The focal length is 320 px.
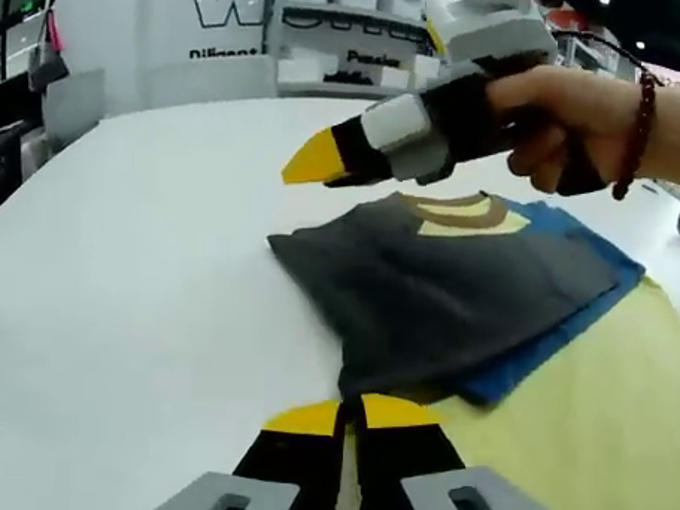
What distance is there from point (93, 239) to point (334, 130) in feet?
0.708

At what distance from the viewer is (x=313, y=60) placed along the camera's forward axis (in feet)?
5.852

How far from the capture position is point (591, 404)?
120 mm

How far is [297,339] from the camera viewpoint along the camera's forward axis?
0.509 feet

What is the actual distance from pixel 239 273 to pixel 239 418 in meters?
0.098

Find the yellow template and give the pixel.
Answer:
(615, 436)

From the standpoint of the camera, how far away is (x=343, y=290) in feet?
0.595

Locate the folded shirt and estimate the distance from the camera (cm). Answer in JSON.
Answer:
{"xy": [452, 294], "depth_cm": 18.4}

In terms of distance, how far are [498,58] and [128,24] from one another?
2.455m

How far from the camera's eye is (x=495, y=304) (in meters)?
0.179

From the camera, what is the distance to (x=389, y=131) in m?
0.132

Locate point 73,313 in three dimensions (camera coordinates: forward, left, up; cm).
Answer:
(14.2, 16.5, -3.6)

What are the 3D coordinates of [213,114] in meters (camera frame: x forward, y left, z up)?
(0.626, 0.284, 0.319)

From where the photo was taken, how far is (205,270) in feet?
0.627

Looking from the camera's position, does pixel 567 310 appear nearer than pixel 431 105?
No

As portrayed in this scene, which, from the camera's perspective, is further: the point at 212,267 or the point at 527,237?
the point at 527,237

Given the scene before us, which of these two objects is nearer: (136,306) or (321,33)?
(136,306)

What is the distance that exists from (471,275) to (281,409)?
0.150m

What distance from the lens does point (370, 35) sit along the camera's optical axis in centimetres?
229.9
